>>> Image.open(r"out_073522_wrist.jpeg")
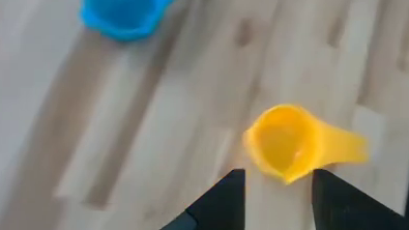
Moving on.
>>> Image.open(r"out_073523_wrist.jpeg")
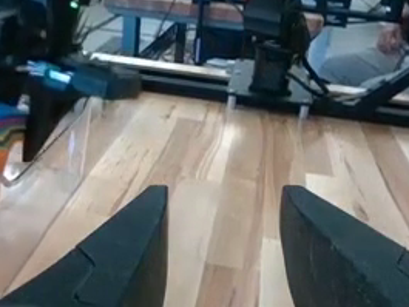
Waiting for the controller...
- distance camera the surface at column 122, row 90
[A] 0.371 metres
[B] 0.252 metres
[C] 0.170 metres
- A
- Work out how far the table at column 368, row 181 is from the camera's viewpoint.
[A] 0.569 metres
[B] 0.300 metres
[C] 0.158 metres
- A
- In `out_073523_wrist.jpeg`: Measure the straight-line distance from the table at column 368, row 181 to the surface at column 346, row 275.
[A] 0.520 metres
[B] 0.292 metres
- A
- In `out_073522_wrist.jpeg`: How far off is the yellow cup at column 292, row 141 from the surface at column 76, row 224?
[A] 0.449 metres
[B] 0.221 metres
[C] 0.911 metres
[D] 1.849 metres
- B
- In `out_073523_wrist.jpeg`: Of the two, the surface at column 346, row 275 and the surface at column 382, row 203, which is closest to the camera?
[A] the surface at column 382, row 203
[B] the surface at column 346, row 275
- B
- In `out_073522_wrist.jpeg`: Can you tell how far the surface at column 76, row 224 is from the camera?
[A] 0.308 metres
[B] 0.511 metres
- A
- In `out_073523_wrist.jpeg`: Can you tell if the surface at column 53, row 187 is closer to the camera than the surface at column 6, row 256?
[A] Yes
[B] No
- B
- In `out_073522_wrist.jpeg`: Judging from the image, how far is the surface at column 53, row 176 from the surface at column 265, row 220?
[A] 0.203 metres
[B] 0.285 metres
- A
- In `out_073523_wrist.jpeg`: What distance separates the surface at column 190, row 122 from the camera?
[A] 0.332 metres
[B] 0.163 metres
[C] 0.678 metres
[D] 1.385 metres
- C
